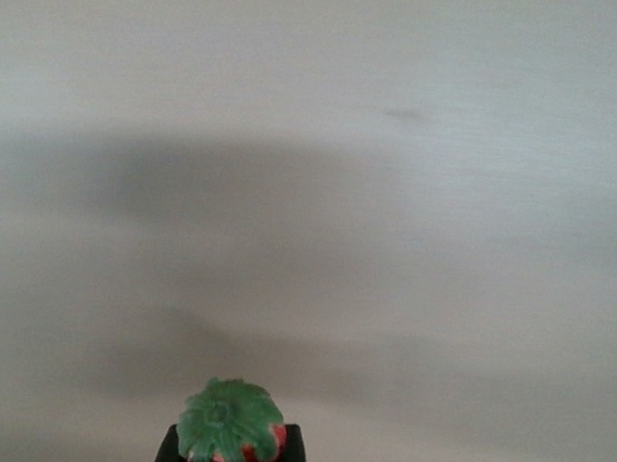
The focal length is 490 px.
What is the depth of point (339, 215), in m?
0.200
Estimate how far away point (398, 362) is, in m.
0.212
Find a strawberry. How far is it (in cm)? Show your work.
Location: (231, 431)
Endpoints: (180, 420), (280, 454)
Apparent span = sqrt((280 - 180)^2 + (454 - 420)^2) = 106 px
Real span: about 3.2 cm
Distance = focal length * real span / apparent span = 490 * 3.2 / 106 = 14.8 cm
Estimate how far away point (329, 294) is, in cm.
20.8
